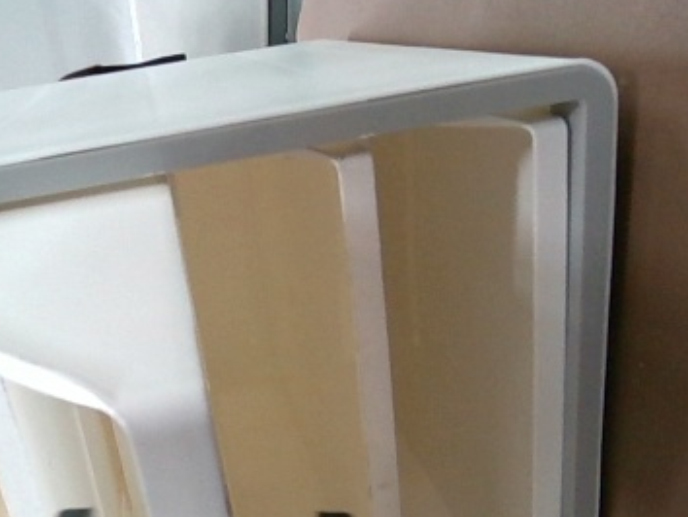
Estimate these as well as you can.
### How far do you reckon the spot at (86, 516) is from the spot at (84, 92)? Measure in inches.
It's about 11.9 inches.

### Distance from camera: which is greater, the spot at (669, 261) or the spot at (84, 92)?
The spot at (84, 92) lies farther out.

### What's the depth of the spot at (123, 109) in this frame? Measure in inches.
I'd estimate 11.3 inches.

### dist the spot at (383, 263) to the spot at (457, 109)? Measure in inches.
Close to 2.2 inches.

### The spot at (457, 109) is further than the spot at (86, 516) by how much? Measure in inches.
By about 3.6 inches.

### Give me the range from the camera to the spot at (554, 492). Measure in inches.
12.1 inches from the camera.

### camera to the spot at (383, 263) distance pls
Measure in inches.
10.4 inches.

